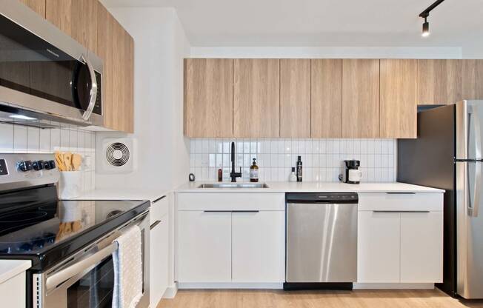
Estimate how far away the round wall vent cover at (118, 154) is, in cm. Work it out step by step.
Edges: (118, 142), (118, 166)
Real size parallel to the image plane ≈ 19.8 cm
Size in pixels = 166 − 142 = 24 px
Focal length ≈ 300 px
Distance from the camera = focal length × real size / size in pixels = 300 × 19.8 / 24 = 247.5 cm
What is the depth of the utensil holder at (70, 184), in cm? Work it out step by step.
Edges: (70, 171), (70, 199)
Real size parallel to the image plane ≈ 17.4 cm
Size in pixels = 199 − 171 = 28 px
Distance from the camera = focal length × real size / size in pixels = 300 × 17.4 / 28 = 186.4 cm
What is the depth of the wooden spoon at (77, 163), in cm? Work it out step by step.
Edges: (76, 153), (76, 170)
Real size parallel to the image plane ≈ 10.8 cm
Size in pixels = 170 − 153 = 17 px
Distance from the camera = focal length × real size / size in pixels = 300 × 10.8 / 17 = 190.6 cm
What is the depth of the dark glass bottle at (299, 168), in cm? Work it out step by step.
Edges: (299, 155), (299, 181)
Real size parallel to the image plane ≈ 28.2 cm
Size in pixels = 181 − 155 = 26 px
Distance from the camera = focal length × real size / size in pixels = 300 × 28.2 / 26 = 325.4 cm
